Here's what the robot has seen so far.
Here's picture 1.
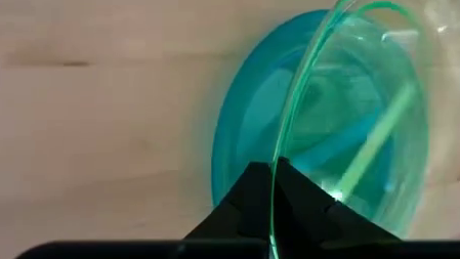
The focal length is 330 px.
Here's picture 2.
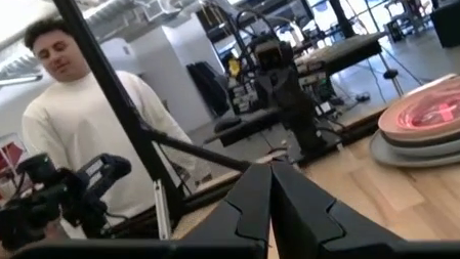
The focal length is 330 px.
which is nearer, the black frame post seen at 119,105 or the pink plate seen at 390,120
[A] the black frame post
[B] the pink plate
[B] the pink plate
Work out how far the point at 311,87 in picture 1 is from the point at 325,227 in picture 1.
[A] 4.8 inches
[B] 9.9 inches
[A] 4.8 inches
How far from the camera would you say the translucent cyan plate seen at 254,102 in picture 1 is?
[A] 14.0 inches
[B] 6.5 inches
[B] 6.5 inches
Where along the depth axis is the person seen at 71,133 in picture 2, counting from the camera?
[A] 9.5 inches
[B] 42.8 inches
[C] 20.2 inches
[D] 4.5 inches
[B] 42.8 inches
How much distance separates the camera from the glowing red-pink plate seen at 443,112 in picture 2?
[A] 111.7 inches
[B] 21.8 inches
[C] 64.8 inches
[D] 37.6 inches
[B] 21.8 inches
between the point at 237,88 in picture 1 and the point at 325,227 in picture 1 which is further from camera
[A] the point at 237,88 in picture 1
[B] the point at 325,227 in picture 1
[A] the point at 237,88 in picture 1
